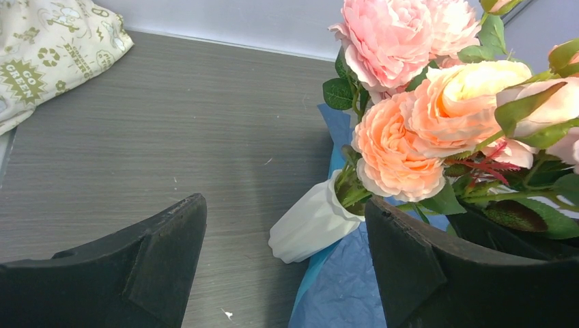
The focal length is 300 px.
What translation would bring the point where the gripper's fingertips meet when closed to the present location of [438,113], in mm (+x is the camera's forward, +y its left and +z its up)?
(6, -81, 46)

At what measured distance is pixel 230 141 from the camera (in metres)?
0.606

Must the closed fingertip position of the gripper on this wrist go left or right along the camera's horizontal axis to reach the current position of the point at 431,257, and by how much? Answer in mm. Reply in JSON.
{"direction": "right", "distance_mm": 40}

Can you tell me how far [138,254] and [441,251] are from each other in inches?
3.23

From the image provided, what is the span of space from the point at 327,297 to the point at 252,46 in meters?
0.613

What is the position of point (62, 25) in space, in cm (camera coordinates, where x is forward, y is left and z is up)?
(50.5, 39.4, 24.3)

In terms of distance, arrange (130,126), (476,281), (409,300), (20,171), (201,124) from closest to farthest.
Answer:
(476,281), (409,300), (20,171), (130,126), (201,124)

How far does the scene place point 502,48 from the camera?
0.824ft

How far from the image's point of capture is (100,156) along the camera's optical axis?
1.651ft

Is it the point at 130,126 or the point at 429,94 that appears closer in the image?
the point at 429,94

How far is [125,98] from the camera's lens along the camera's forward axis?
1.870 feet

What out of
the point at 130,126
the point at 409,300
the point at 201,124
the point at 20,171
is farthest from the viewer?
the point at 201,124

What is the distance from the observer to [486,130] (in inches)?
5.62

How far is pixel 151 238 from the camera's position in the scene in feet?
0.299

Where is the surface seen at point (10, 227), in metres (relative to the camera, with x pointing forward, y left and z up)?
(0.417, 0.399, -0.087)

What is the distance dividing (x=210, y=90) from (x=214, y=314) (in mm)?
446

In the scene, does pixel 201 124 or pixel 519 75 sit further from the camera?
pixel 201 124

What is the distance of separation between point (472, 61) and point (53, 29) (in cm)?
62.7

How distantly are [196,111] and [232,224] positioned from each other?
9.85 inches

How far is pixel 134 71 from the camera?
1.985 feet

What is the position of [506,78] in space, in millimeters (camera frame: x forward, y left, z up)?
(150, -112, 45)

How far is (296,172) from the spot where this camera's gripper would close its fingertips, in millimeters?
476

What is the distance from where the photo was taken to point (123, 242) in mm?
84

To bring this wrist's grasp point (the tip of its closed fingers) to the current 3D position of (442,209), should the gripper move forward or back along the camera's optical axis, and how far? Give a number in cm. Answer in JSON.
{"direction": "forward", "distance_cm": 5.4}

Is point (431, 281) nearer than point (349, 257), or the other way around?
point (431, 281)

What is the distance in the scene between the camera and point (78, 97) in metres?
0.539

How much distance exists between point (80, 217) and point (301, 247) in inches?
13.53
